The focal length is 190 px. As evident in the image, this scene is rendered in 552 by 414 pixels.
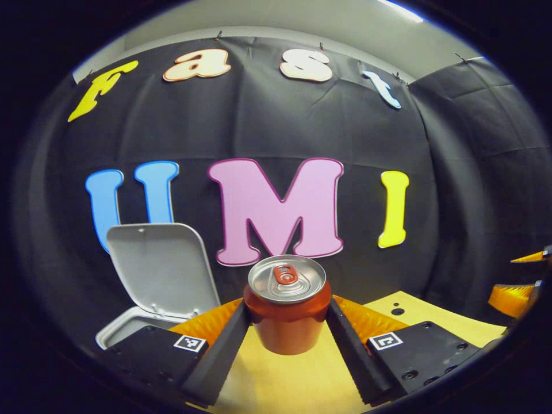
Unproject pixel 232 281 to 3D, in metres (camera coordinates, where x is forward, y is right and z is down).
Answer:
(0.459, -0.123, 0.231)

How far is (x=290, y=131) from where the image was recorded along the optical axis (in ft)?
1.490

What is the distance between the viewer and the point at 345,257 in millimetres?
511

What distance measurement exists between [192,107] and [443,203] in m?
1.026

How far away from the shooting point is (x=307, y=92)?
0.466 metres

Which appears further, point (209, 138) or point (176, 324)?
point (209, 138)

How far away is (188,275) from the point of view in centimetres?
23.4

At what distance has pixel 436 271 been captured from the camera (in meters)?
0.585

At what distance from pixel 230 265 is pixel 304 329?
386 millimetres

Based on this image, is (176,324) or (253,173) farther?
(253,173)

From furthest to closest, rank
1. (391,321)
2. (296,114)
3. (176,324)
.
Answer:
(296,114)
(176,324)
(391,321)

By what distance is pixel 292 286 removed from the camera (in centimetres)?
10.2

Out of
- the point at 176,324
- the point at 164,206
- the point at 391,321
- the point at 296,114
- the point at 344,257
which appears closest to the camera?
the point at 391,321

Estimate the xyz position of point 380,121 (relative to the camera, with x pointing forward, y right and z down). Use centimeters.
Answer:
(50.1, 35.7, -34.7)

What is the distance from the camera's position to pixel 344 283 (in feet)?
1.727

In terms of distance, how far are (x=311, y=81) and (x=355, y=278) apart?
2.520 ft

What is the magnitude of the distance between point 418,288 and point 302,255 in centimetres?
72.0

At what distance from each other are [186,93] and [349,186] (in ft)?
1.882

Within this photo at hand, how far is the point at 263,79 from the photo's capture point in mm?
437

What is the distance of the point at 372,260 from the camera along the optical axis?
0.535 metres

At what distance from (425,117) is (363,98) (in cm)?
37.7

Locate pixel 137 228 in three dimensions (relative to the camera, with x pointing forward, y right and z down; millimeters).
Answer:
(215, -209, 34)

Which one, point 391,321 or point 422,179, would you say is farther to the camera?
point 422,179
